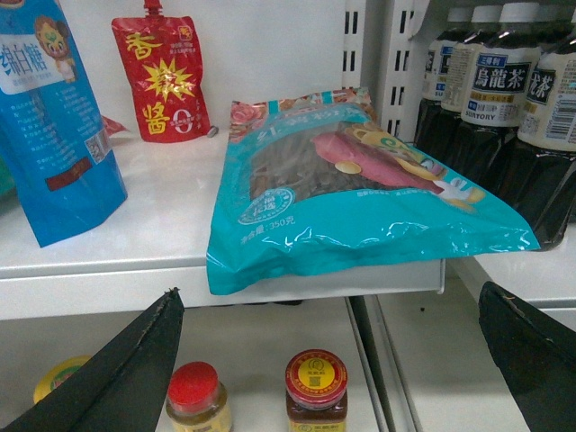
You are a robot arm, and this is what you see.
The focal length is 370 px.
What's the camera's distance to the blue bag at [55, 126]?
25.7 centimeters
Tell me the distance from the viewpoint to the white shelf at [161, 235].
27.7 centimeters
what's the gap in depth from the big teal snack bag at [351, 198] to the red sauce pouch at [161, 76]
21.5 centimeters
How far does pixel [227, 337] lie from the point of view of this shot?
59.0 centimeters
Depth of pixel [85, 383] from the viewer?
6.6 centimeters
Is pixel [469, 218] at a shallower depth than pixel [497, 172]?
Yes
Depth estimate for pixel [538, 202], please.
32.4 centimeters
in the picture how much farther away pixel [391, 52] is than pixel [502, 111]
15.8 centimeters
